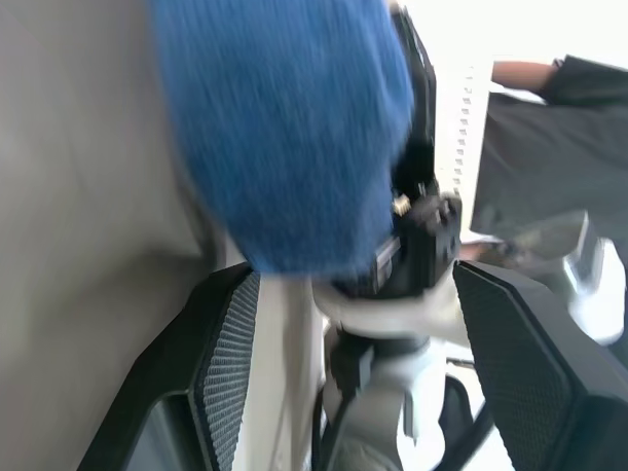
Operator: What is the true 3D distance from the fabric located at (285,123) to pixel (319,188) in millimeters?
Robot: around 12mm
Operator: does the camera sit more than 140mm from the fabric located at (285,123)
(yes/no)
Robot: no
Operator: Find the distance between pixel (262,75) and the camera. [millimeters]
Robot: around 63mm
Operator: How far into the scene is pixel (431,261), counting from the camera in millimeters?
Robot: around 136mm
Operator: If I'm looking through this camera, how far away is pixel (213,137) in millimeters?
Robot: around 66mm
